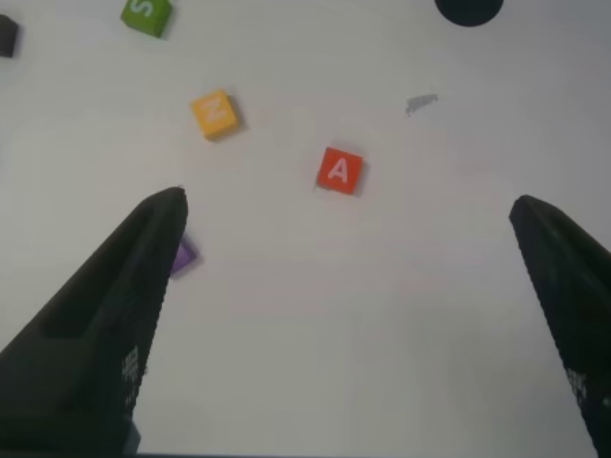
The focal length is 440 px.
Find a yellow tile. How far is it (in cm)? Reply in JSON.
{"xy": [212, 109], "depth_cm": 34.5}
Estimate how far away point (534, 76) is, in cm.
36.3
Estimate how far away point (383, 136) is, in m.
0.360
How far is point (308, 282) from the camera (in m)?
0.353
